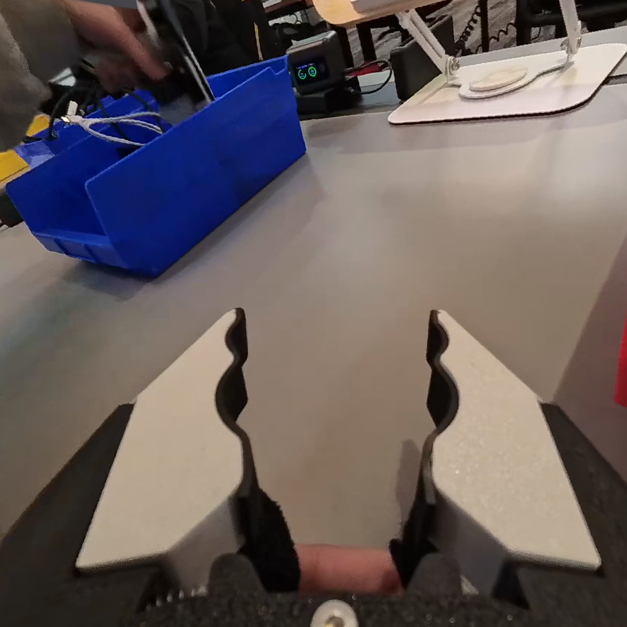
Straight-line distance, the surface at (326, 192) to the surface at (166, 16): 224 millimeters.
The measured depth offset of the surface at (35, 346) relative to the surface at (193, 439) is 320 millimeters.
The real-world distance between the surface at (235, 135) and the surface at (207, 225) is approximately 99 millimeters.
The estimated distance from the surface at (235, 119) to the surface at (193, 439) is 433 millimeters.
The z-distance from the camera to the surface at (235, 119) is 447 millimeters.
